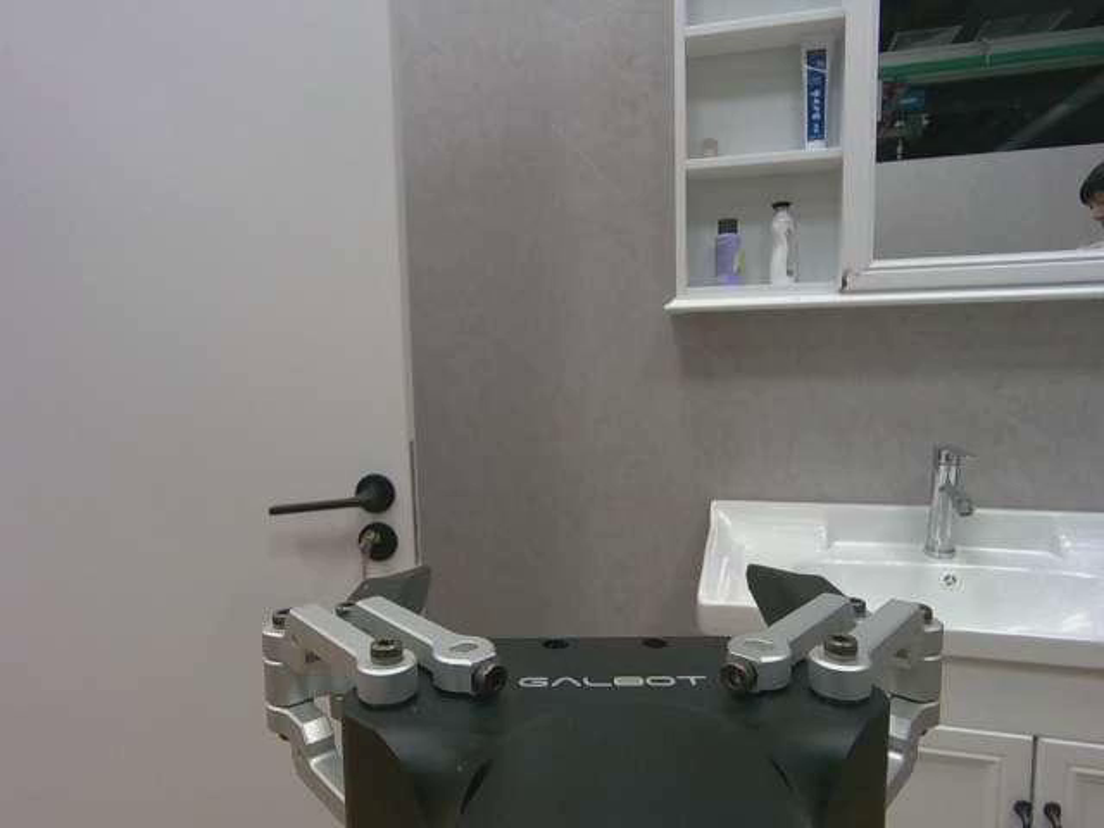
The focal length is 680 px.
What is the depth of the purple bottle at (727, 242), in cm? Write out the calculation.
True size ≈ 9.7 cm
Edge pixels: (727, 218), (727, 283)
Size in pixels = 283 - 218 = 65 px
Depth = focal length * true size / size in pixels = 680 * 9.7 / 65 = 101.5 cm
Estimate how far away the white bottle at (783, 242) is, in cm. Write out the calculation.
True size ≈ 12.1 cm
Edge pixels: (783, 202), (783, 283)
Size in pixels = 283 - 202 = 81 px
Depth = focal length * true size / size in pixels = 680 * 12.1 / 81 = 101.6 cm
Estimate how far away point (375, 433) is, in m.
0.726
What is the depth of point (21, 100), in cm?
71.2
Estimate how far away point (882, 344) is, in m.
1.111
